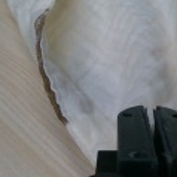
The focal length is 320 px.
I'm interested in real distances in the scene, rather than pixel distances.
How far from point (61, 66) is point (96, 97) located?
30 millimetres

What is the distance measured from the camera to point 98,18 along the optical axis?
0.19 metres

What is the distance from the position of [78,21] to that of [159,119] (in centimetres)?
11.2

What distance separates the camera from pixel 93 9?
0.19 meters

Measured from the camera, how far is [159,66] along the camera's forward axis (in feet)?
0.51

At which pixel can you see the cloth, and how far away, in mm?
(152, 12), 180 mm

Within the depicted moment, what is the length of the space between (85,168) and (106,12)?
0.314 ft

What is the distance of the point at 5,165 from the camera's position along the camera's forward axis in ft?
0.48

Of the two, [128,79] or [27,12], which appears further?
[27,12]

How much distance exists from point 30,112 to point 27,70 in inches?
1.05

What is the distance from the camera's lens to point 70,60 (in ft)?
0.58

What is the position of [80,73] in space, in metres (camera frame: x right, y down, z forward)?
(-0.003, -0.008, 0.169)

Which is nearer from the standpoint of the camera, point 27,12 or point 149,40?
point 149,40

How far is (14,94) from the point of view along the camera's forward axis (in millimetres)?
169

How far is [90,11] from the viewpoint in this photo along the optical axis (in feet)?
0.63

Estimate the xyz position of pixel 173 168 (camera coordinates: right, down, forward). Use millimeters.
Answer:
(19, 18, 70)

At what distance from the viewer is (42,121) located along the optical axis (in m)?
0.16

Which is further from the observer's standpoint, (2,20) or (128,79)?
(2,20)
